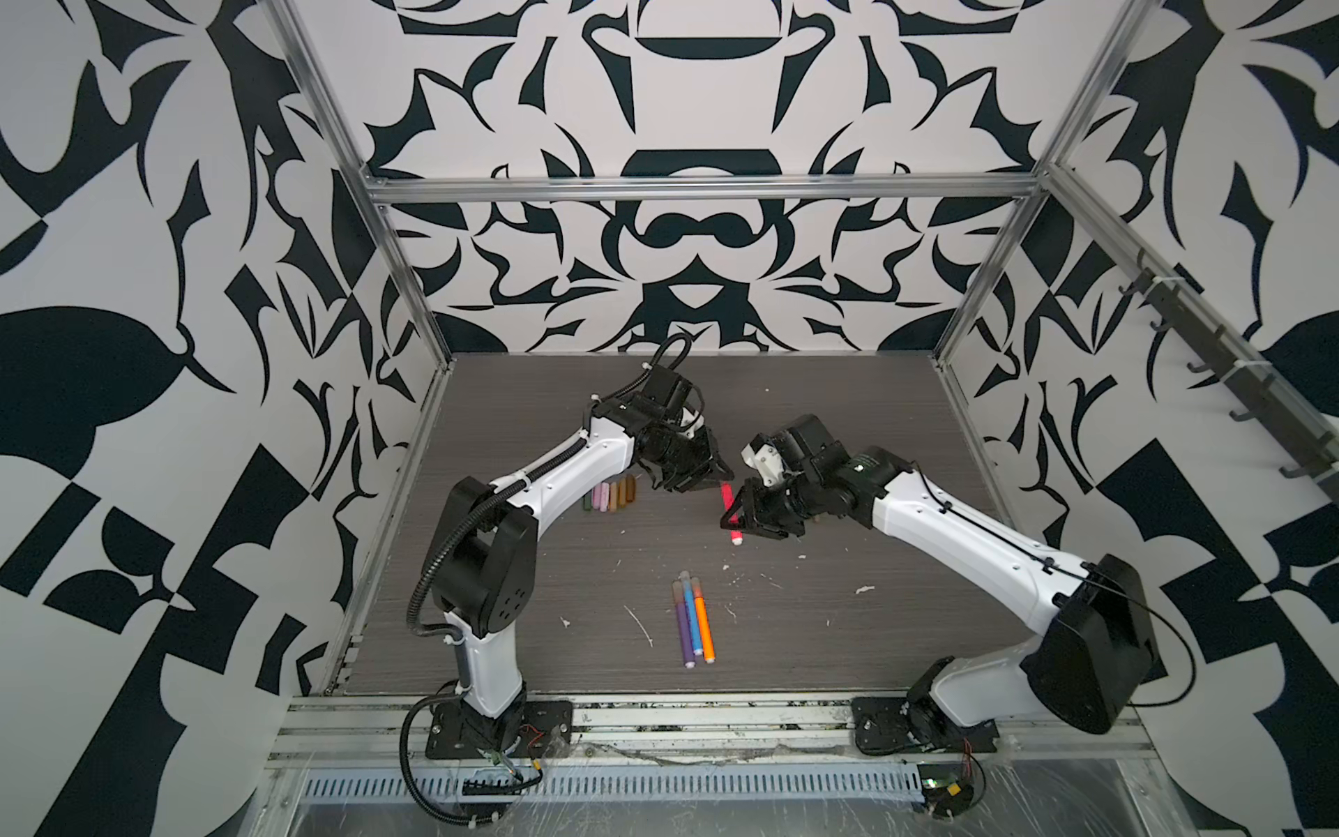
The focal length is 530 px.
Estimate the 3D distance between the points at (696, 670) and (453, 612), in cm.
42.3
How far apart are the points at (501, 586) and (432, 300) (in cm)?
86.4
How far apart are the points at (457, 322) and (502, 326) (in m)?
0.10
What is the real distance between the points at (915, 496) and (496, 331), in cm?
98.0
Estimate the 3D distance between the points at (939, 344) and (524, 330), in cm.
97.7
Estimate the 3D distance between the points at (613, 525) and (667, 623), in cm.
20.7
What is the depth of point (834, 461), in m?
0.64
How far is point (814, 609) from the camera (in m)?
0.86
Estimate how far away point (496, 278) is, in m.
1.12
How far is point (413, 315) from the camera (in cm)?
115.4
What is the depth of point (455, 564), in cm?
49.5
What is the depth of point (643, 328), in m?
1.22
